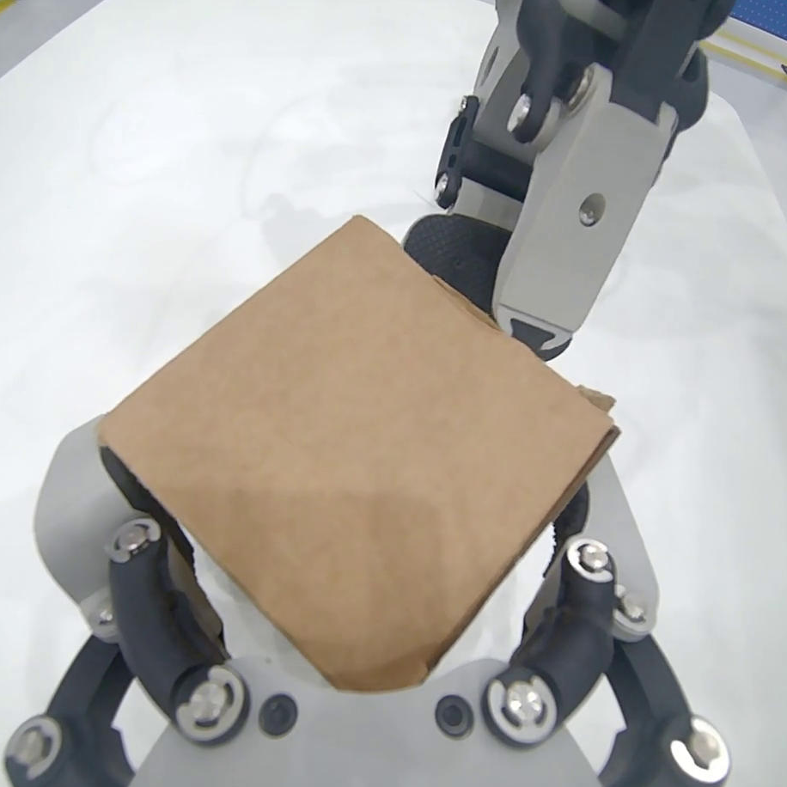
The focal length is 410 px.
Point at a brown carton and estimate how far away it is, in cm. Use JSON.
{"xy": [364, 451], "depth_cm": 8.4}
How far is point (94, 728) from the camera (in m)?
0.07
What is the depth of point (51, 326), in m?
0.18
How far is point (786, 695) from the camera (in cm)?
15.7
